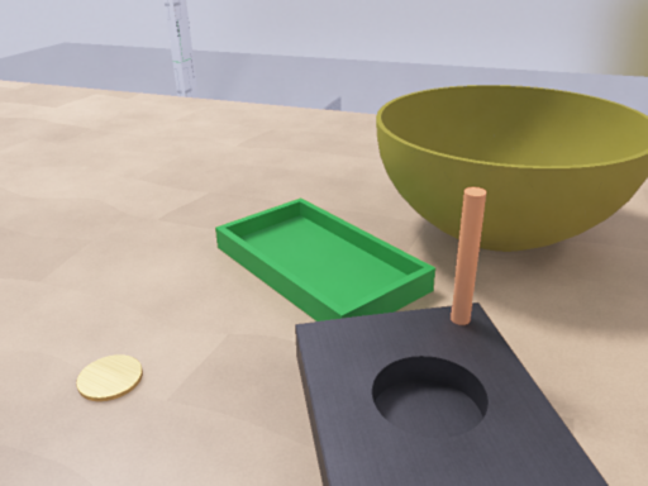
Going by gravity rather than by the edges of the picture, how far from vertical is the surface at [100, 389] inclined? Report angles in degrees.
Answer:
approximately 90°
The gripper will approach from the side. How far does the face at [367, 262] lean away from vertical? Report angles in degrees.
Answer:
approximately 89°
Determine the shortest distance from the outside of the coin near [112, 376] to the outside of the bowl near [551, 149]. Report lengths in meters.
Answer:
approximately 0.126 m
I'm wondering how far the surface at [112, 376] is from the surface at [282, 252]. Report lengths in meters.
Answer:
approximately 0.096 m
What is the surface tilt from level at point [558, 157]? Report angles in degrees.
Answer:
approximately 54°
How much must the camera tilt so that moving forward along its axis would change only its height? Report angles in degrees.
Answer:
approximately 61°
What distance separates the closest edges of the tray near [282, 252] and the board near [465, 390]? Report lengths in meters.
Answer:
approximately 0.006 m
